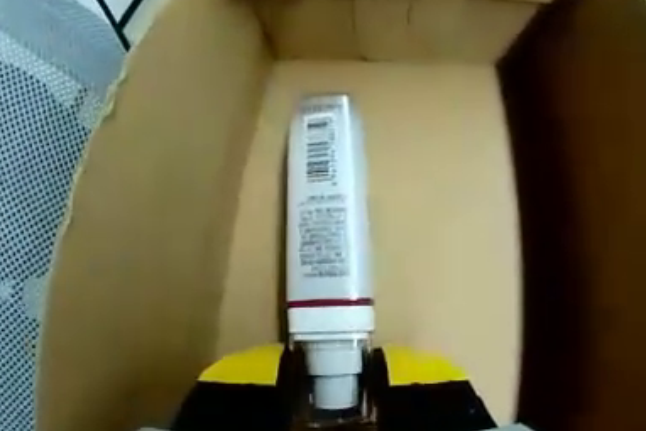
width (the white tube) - 1 in.
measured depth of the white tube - 4 in.
